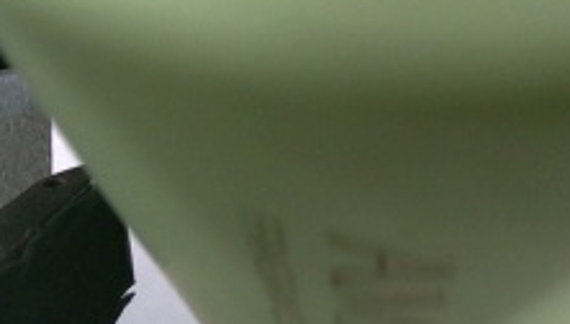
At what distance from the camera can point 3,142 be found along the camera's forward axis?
3.961 feet

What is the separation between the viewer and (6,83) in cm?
130.1

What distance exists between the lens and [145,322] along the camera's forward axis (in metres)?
0.211

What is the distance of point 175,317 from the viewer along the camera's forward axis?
211 mm

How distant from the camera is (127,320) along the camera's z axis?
0.212 m
